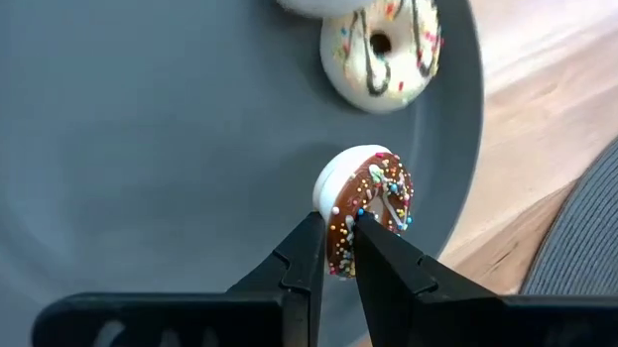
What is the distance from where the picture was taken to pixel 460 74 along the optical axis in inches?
5.42

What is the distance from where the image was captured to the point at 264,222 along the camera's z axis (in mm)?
132

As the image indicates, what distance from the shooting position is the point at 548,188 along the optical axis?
18.8 centimetres

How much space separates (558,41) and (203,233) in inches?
8.40

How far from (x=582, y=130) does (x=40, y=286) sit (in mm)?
277

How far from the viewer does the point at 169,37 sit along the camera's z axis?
11.2 centimetres

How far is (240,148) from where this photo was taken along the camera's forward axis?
125 millimetres

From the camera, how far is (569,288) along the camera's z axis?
0.20m

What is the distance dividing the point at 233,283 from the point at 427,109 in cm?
11.2

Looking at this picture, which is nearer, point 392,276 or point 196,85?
point 392,276

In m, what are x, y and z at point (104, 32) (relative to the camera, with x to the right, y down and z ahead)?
(-0.067, -0.046, 0.106)

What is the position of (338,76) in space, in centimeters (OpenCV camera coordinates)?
(1.1, -3.7, 12.2)

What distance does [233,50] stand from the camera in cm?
12.0

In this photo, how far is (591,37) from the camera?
0.608ft

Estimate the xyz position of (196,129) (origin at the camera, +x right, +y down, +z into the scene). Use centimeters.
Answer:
(-4.1, -1.6, 11.9)

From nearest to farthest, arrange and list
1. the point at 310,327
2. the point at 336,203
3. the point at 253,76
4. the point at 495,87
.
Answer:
the point at 310,327
the point at 336,203
the point at 253,76
the point at 495,87

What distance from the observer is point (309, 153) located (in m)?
0.13

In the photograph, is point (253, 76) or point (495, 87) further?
point (495, 87)

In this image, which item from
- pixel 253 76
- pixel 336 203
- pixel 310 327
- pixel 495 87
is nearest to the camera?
pixel 310 327

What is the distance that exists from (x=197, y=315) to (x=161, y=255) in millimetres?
98

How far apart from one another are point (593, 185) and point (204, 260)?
0.23 meters

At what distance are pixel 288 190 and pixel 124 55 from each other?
7.6 cm

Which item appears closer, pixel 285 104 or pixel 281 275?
pixel 281 275
